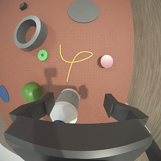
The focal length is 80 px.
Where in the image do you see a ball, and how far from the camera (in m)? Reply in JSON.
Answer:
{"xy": [31, 92], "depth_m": 0.202}

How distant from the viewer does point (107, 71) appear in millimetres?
238

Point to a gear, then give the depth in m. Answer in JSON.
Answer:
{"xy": [45, 55], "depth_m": 0.223}

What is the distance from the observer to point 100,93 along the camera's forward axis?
0.256 metres

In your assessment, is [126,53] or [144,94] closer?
[126,53]

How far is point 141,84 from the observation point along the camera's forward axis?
1.744 feet

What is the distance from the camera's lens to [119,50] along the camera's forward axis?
0.723 feet

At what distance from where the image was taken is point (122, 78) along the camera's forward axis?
0.241 metres

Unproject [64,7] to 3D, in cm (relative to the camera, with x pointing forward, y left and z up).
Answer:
(18.9, 5.1, 23.4)

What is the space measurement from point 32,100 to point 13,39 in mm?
245

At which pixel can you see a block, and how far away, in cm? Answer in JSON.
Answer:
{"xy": [23, 6], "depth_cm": 16.5}

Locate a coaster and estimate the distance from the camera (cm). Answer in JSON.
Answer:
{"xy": [83, 11], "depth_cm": 18.9}

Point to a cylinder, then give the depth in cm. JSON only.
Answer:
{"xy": [106, 61], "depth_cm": 21.1}

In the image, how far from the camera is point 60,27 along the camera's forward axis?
20.9cm

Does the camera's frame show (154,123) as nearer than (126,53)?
No

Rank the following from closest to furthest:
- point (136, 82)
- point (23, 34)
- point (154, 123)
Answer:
point (23, 34)
point (154, 123)
point (136, 82)

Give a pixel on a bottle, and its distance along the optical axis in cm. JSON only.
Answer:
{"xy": [66, 107], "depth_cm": 15.9}

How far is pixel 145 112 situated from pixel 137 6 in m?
0.913

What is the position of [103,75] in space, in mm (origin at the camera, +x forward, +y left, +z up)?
(242, -68, 15)

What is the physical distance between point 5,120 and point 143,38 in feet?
3.785

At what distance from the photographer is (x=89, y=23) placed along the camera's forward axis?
20.4 cm

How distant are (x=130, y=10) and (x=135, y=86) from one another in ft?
2.006

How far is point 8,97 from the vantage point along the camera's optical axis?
10.91 inches
